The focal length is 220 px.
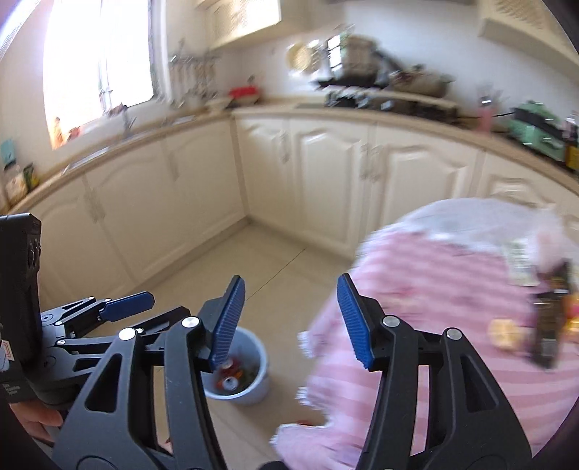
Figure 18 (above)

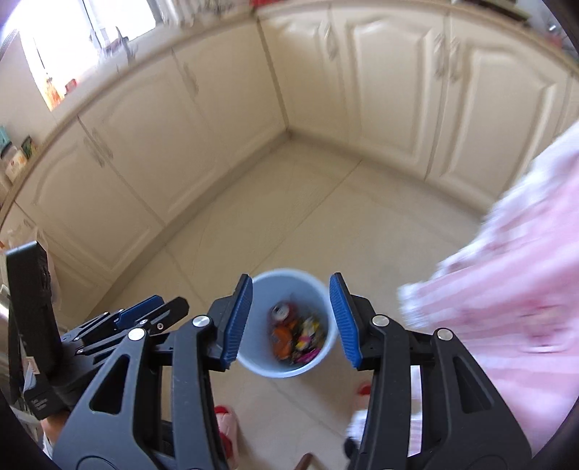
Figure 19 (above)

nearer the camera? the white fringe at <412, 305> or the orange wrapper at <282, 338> Should be the white fringe.
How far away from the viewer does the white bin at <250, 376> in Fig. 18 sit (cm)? Somewhere near 63.9 centimetres.
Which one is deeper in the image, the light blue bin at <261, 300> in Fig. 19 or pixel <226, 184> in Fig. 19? My answer is pixel <226, 184> in Fig. 19.
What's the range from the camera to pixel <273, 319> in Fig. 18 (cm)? It's roughly 92.9 centimetres from the lens.
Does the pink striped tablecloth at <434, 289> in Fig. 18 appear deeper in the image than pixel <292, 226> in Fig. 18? no
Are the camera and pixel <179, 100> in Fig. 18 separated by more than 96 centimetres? yes
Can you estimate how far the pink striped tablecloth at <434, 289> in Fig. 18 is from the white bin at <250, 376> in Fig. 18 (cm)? 72.0 centimetres or so.
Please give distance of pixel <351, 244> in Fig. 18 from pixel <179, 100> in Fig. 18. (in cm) Best guess: 155.4 centimetres.
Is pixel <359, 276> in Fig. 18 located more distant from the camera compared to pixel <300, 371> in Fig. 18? no
